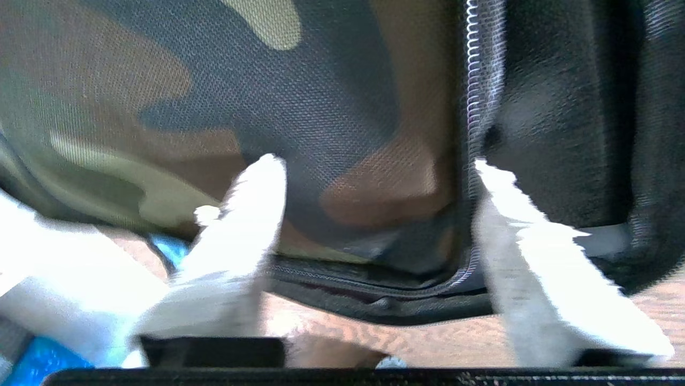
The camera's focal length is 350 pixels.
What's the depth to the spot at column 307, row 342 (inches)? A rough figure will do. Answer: Roughly 26 inches.
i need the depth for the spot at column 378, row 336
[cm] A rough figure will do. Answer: Maybe 54 centimeters.
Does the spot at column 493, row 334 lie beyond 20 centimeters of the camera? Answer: Yes
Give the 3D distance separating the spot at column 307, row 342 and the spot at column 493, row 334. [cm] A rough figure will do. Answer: Approximately 35 centimeters.
